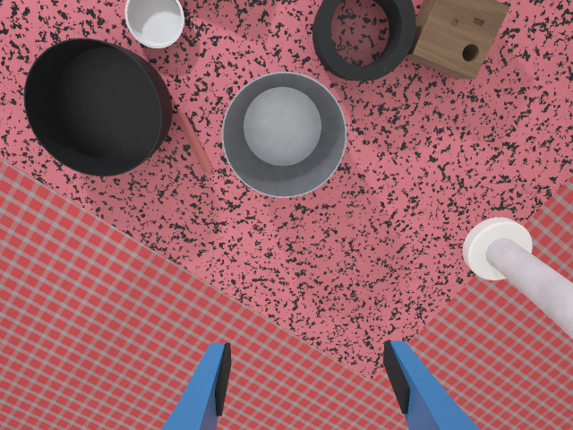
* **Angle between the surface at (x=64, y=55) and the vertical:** 4°
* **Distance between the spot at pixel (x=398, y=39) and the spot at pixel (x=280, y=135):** 17.2 centimeters
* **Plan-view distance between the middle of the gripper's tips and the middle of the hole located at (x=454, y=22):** 24.4 centimeters
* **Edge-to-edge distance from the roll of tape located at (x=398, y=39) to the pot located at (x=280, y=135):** 2.5 centimeters
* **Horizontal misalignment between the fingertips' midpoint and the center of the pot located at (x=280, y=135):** 4.8 centimeters
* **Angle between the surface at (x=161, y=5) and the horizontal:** 0°
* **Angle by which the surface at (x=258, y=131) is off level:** 0°
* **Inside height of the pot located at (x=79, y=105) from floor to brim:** 6.0 centimeters
